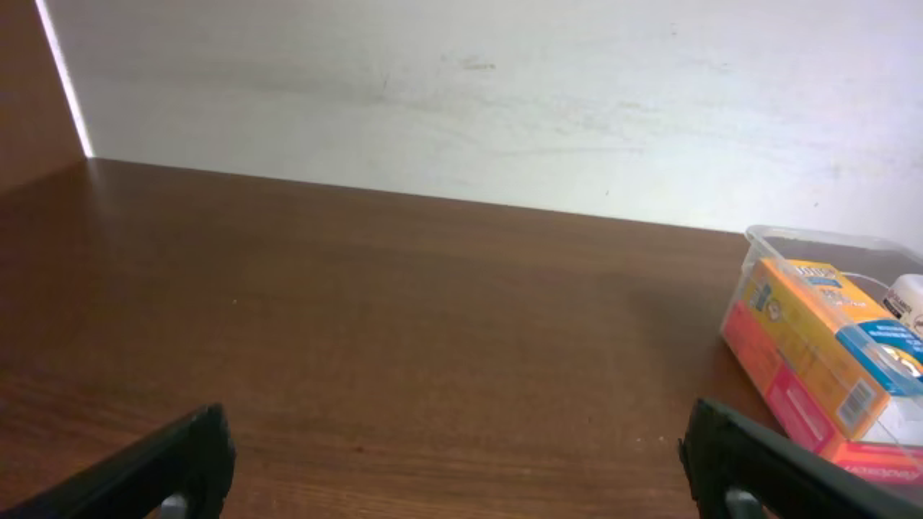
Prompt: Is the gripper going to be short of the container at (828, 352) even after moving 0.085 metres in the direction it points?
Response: yes

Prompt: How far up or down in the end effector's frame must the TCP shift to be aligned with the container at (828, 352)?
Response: down 0.111 metres

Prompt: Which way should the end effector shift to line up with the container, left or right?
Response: right

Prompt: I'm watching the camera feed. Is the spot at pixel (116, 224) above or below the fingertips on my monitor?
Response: above

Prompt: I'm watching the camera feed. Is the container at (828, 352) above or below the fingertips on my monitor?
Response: above

